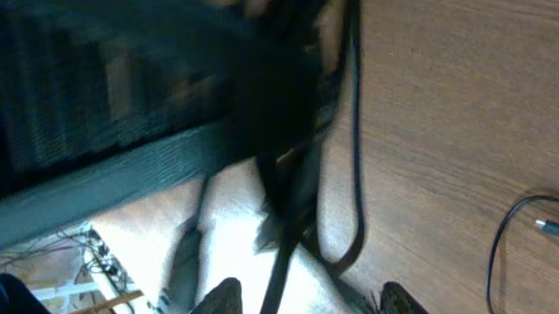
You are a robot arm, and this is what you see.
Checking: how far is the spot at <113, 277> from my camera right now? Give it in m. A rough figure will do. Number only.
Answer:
2.35
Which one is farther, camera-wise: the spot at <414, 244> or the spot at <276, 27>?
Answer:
spot at <414, 244>
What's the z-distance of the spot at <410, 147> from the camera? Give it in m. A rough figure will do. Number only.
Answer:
0.40
